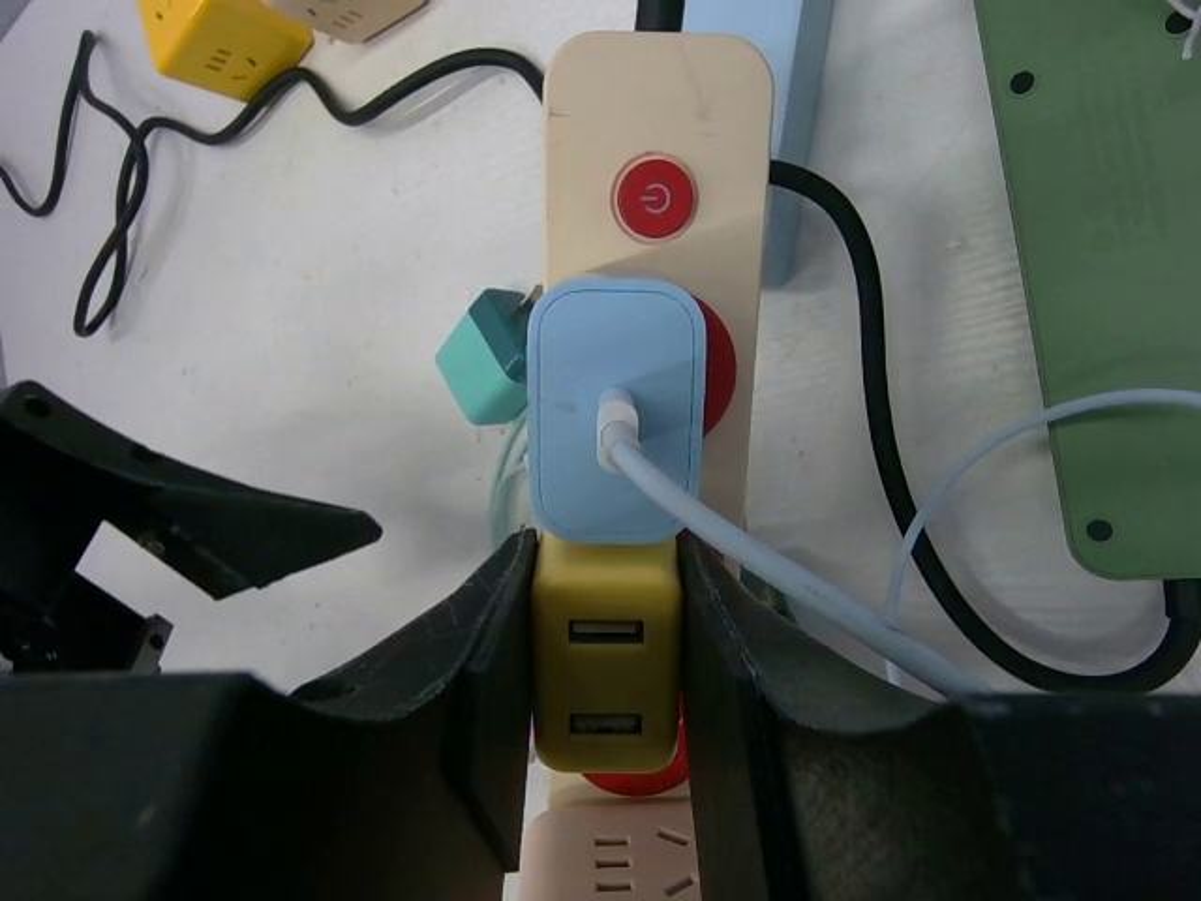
Q1. Which one is more in the foreground, the beige power strip @ (x=678, y=104) or the yellow charger @ (x=607, y=601)?
A1. The yellow charger.

